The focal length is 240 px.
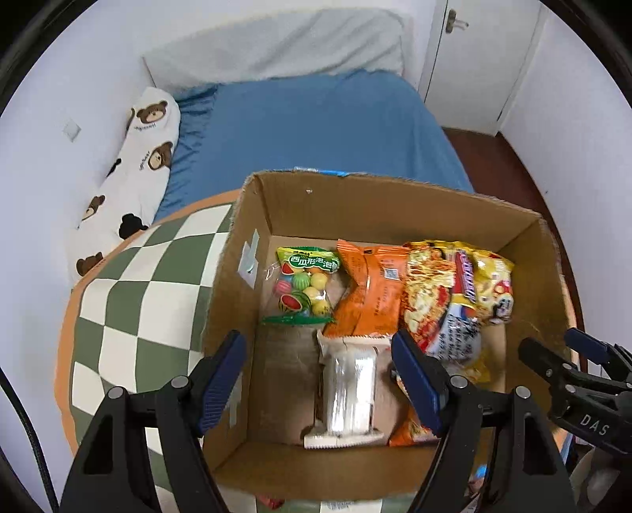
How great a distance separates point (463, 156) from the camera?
1361 millimetres

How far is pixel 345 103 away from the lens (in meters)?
0.886

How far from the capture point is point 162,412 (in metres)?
0.053

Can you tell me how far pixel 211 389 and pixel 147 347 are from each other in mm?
225

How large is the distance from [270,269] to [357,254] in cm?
9.5

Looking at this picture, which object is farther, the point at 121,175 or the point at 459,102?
the point at 459,102

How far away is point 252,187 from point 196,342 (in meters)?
0.167

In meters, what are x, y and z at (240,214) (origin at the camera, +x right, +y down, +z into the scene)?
(-0.060, -0.042, 0.182)

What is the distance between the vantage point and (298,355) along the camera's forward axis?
0.763 ft

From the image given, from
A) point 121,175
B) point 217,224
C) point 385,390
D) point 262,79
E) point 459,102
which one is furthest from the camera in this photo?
point 459,102

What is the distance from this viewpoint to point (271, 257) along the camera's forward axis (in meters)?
0.268

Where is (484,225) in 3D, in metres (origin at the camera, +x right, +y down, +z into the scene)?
(0.186, -0.048, 0.221)

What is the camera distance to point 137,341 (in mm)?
222

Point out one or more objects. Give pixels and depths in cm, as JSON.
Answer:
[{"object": "white wafer pack", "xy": [350, 391], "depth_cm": 19.5}, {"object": "blue bed", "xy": [307, 130], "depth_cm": 83.2}, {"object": "orange packet", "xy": [371, 292], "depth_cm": 22.3}, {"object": "open cardboard box", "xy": [387, 209], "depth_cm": 22.0}, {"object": "yellow panda chip bag", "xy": [494, 284], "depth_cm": 22.3}, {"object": "bear-print pillow", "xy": [134, 165], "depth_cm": 72.2}]

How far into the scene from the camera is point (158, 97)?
0.782 metres

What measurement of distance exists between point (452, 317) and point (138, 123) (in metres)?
1.309

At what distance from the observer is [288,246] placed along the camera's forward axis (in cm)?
27.4

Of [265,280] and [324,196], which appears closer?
[324,196]
